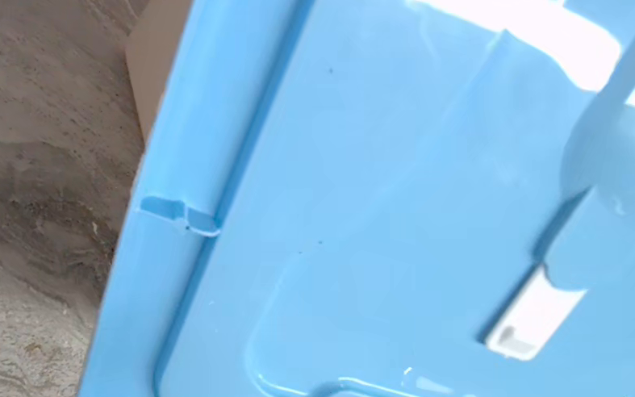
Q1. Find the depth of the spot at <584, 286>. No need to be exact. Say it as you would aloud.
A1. one hundred fifty-eight millimetres

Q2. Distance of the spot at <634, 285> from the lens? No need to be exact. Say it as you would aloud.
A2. one hundred sixty-three millimetres

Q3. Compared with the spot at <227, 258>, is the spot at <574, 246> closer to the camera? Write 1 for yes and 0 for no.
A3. 0

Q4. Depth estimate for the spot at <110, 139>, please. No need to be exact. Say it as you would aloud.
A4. three hundred forty-seven millimetres

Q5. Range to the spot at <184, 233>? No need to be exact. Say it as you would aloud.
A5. one hundred twenty-one millimetres

